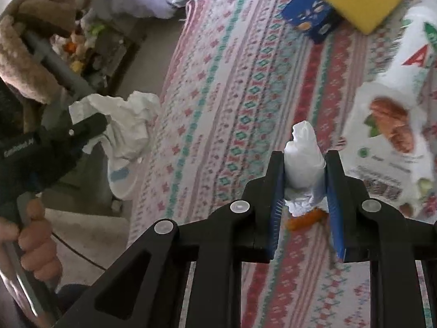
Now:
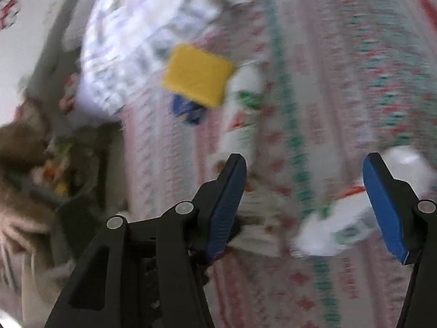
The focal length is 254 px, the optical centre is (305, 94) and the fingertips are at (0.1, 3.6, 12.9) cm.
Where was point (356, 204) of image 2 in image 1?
out of view
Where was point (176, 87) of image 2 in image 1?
out of view
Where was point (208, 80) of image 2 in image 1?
out of view
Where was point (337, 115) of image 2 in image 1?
out of view
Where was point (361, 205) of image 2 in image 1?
out of view
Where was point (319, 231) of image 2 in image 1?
out of view
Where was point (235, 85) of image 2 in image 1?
[422, 15]
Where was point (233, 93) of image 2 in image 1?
[418, 22]
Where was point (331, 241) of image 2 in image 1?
out of view
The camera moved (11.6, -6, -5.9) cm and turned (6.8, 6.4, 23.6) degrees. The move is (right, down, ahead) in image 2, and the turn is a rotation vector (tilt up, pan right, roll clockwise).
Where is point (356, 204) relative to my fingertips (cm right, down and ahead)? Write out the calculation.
Same point in image 1: out of view, so can't triangulate
Estimated depth ~ 15.4 cm
Right of the camera ~ 3.3 cm
Down from the camera ~ 7.3 cm
Offset = (right, down, depth) - fingertips = (3.3, 7.3, 15.4) - (0.1, 3.6, 12.9) = (3.2, 3.7, 2.5) cm
Would closing now pinch that exact spot? no
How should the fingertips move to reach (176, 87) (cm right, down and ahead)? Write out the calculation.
Same point in image 1: out of view, so can't triangulate
Estimated depth ~ 28.8 cm
Right of the camera ~ -16.1 cm
Down from the camera ~ -0.9 cm
Offset = (right, down, depth) - fingertips = (-16.1, -0.9, 28.8) - (0.1, 3.6, 12.9) = (-16.2, -4.5, 15.9) cm
Would closing now pinch that exact spot? no
